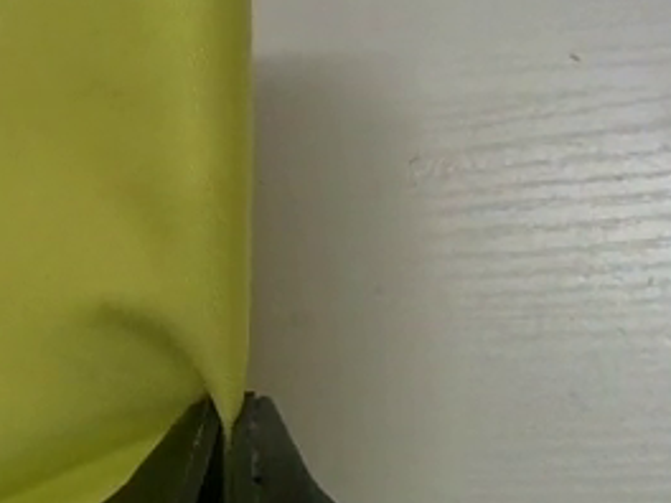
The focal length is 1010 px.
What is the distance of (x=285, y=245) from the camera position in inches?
9.67

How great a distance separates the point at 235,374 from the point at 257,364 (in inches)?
3.43

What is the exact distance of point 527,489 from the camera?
0.711 ft

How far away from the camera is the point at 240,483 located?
0.107m

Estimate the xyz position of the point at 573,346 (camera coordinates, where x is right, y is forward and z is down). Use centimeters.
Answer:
(5.1, 22.2, 2.1)

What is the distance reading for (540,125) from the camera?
0.236m

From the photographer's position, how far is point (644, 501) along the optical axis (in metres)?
0.210

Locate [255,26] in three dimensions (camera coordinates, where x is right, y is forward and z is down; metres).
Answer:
(-0.021, 0.265, -0.059)

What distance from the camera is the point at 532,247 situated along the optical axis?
0.230 metres

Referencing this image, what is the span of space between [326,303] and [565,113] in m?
0.070

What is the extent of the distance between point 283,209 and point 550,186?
64 mm

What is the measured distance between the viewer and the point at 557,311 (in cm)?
22.4

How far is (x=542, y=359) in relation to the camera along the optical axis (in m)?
0.223

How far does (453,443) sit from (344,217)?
0.060 meters

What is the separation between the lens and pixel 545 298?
0.226 metres

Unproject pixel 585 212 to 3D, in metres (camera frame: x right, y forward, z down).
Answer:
(0.055, 0.228, -0.009)

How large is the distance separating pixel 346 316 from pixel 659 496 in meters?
0.078

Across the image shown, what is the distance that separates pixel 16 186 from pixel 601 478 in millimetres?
137
